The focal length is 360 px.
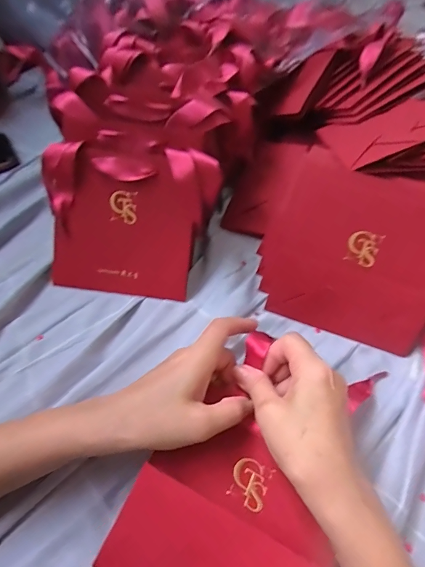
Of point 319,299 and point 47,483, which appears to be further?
point 319,299

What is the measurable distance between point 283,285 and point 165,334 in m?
0.127

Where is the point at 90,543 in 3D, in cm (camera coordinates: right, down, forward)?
(-8.7, 18.4, 25.8)

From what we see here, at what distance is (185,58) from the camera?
451 millimetres

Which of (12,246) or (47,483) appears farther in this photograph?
(12,246)

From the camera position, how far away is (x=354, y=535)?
0.654 feet

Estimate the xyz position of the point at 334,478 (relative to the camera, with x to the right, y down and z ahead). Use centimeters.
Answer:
(7.1, 11.4, 21.3)

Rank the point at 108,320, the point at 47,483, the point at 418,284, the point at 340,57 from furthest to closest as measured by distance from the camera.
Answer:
the point at 340,57
the point at 108,320
the point at 418,284
the point at 47,483

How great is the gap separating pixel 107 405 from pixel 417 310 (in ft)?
0.899

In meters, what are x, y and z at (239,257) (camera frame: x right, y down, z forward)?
(0.030, -0.029, 0.407)

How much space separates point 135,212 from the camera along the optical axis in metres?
0.367

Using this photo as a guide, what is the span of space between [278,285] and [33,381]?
0.804 ft

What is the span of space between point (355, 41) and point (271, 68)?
0.440 ft

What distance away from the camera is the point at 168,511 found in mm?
229

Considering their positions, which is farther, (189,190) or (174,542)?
(189,190)

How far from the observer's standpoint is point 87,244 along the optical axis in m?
0.375

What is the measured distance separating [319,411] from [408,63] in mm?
471

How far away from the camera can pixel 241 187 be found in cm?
46.3

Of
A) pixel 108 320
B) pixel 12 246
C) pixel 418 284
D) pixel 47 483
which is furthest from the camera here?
pixel 12 246

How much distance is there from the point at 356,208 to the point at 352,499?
256mm

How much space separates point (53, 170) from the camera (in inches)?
14.29

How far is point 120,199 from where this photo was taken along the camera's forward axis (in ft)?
1.185

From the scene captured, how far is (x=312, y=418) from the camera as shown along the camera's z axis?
0.229 meters
